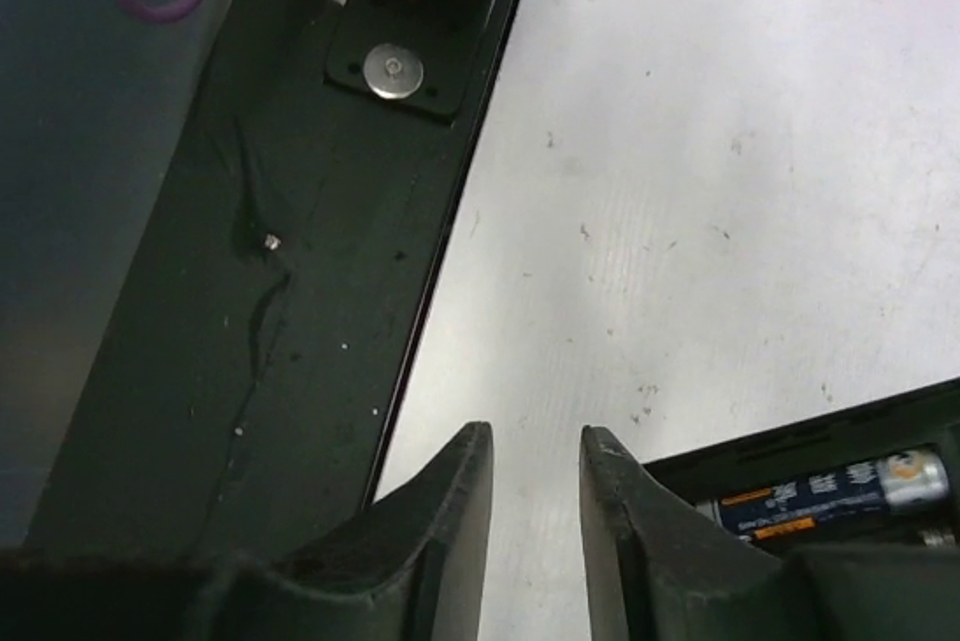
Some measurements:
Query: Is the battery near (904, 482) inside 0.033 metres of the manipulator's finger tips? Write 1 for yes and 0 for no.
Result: 0
